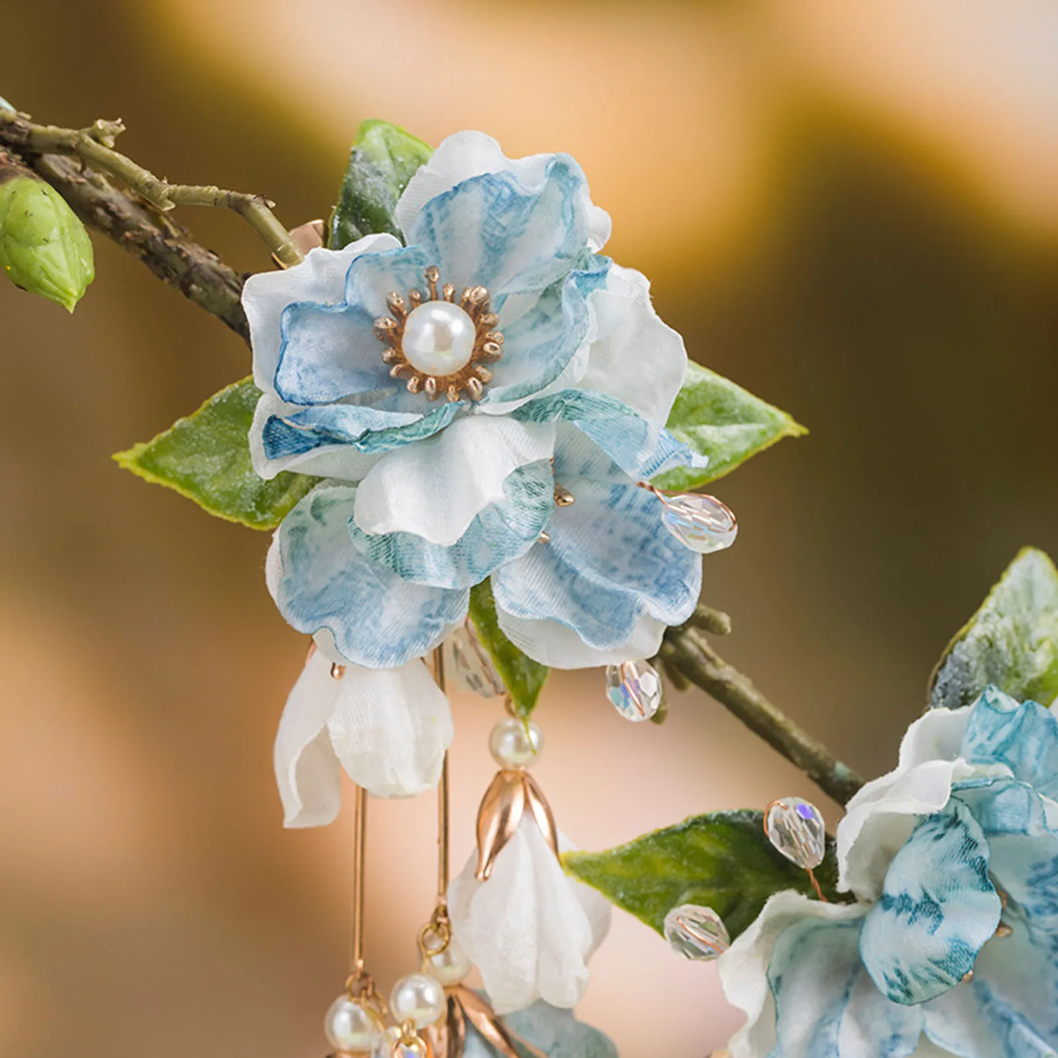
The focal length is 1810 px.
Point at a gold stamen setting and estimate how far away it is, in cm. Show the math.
Position in the image: (477, 355)
Opposite edges: (386, 297), (491, 380)
Span in the image = √((491 - 386)² + (380 - 297)²) = 134 px
True span ≈ 1.4 cm
Depth = focal length · true span / span in the image = 1810 · 1.4 / 134 = 18.9 cm
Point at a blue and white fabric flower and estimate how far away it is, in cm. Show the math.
Position in the image: (472, 424)
Opposite edges: (443, 145), (527, 653)
Span in the image = √((527 - 443)² + (653 - 145)²) = 515 px
True span ≈ 5.2 cm
Depth = focal length · true span / span in the image = 1810 · 5.2 / 515 = 18.3 cm
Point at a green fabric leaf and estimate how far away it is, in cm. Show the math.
Position in the image: (700, 869)
Opposite edges: (570, 873), (834, 867)
Span in the image = √((834 - 570)² + (873 - 867)²) = 264 px
True span ≈ 3.1 cm
Depth = focal length · true span / span in the image = 1810 · 3.1 / 264 = 21.3 cm
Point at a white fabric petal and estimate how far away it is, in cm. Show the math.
Position in the image: (480, 163)
Opposite edges: (420, 169), (608, 214)
Span in the image = √((608 - 420)² + (214 - 169)²) = 193 px
True span ≈ 2.0 cm
Depth = focal length · true span / span in the image = 1810 · 2.0 / 193 = 18.8 cm
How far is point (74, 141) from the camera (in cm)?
19.3
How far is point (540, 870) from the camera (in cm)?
21.5
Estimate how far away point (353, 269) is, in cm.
17.8
